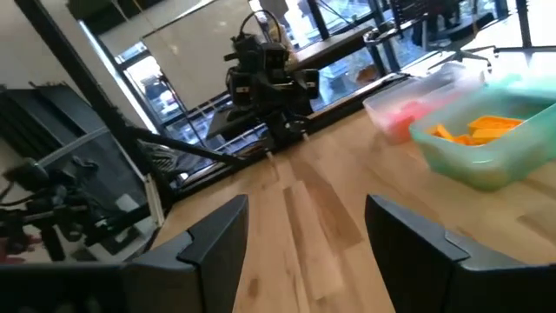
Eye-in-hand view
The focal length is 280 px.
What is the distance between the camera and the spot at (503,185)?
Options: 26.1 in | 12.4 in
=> 12.4 in
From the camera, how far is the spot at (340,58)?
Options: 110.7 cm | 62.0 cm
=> 110.7 cm
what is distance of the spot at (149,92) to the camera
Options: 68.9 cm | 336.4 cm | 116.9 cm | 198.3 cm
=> 336.4 cm
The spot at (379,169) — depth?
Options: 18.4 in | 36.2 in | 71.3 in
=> 18.4 in
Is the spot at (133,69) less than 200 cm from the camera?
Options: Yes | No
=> No
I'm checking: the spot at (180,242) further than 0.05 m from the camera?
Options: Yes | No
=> Yes
